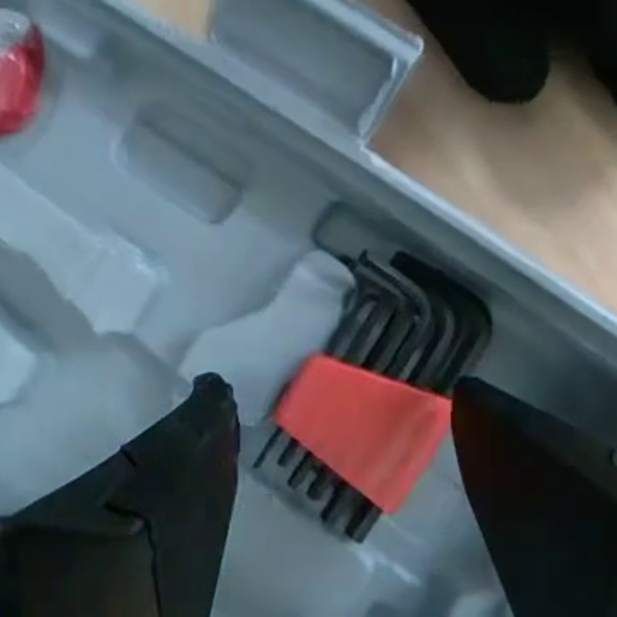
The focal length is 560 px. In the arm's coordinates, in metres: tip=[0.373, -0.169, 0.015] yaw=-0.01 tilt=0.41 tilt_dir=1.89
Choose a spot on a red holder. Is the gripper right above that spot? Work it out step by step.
Red holder: at (362, 427)
Going straight down, the gripper lands at: (355, 399)
Gap right in the image ~ 0.002 m
Gap up in the image ~ -0.006 m
Image right, in the arm's axes = (cos(yaw), sin(yaw)) = (cos(-0.01), sin(-0.01)) = (1.000, -0.010)
Image up, in the arm's axes = (-sin(yaw), cos(yaw)) = (0.010, 1.000)
Move = gap right * image right + gap up * image up = 0.002 * (1.000, -0.010) + (-0.006) * (0.010, 1.000) = (0.002, -0.006) m
Goal = tip + move = (0.373, -0.169) + (0.002, -0.006) = (0.375, -0.175) m
Distance to move = sqrt(0.002**2 + (-0.006)**2) = 0.006 m
Lined up (within 0.02 m)? 0.006 < 0.02, so yes
